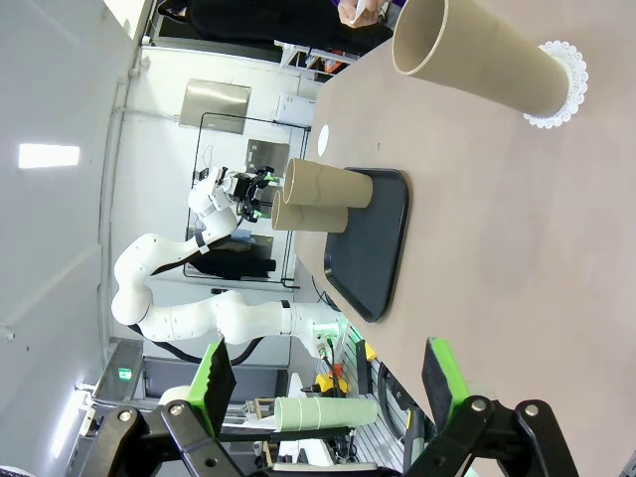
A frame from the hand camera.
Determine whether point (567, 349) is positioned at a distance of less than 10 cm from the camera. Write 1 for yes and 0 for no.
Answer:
0
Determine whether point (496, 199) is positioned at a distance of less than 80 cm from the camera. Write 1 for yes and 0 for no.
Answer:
1
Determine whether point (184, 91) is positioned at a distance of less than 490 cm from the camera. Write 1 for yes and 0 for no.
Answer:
1
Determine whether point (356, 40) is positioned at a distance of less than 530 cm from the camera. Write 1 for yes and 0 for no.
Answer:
1
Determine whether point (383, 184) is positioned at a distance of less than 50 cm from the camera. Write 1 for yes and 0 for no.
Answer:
0
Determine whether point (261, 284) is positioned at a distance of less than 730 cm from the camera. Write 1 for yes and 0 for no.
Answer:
1
